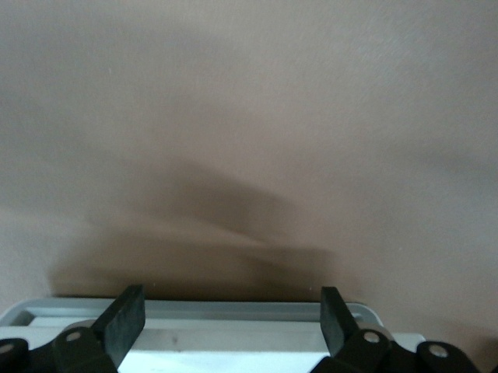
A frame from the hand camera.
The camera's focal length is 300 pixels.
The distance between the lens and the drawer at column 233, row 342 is 18 centimetres.
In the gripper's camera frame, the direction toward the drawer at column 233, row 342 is down.
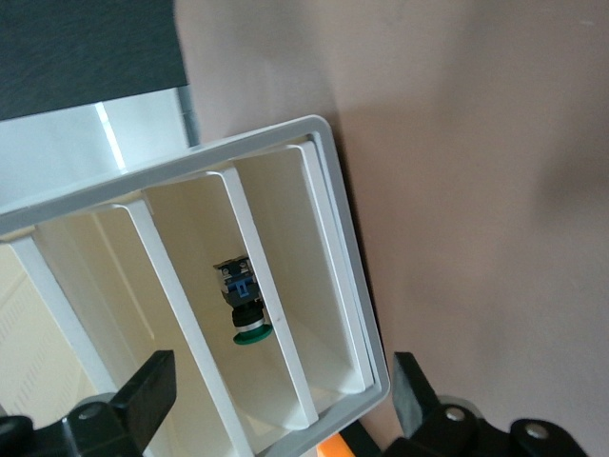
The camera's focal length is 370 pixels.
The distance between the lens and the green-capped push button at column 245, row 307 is 34 centimetres.
